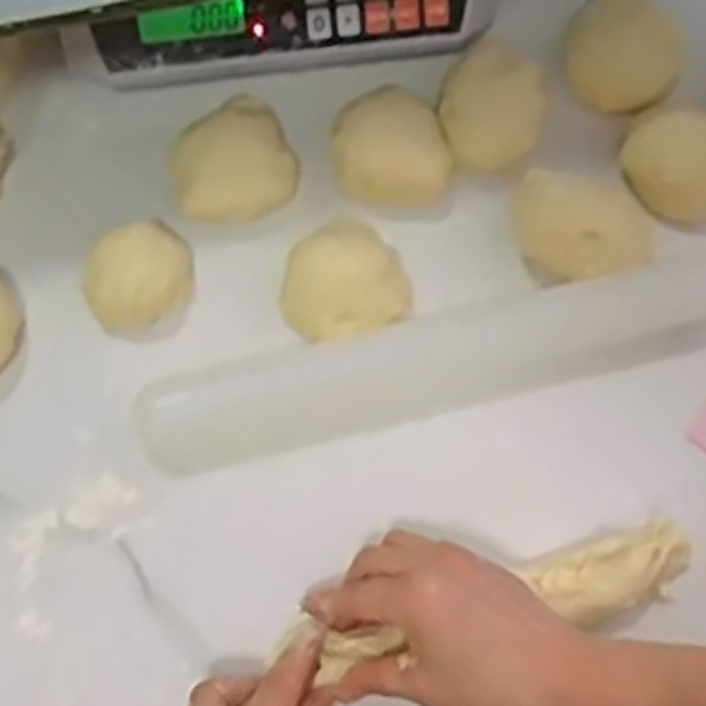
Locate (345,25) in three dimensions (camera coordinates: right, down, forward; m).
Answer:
(-0.004, -0.176, 0.601)

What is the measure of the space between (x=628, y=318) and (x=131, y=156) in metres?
0.285

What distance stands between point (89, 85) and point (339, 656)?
0.337 m

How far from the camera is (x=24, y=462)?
0.566 metres

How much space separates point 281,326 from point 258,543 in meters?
0.116

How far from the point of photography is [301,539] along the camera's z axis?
571 mm

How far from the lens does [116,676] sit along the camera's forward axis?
54.4 cm

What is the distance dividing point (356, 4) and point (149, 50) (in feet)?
0.374

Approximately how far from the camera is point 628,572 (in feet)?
1.770

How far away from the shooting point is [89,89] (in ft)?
2.017

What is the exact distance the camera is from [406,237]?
23.77 inches

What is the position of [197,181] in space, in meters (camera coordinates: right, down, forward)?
(-0.082, -0.090, 0.580)

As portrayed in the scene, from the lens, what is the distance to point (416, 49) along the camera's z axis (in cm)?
62.6

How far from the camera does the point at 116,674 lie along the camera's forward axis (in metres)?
0.544

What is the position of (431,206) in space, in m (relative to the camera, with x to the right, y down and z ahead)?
(0.043, -0.079, 0.605)

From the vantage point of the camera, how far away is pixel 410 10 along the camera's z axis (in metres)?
0.602

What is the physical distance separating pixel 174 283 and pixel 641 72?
0.912 ft

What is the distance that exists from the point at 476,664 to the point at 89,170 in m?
0.338
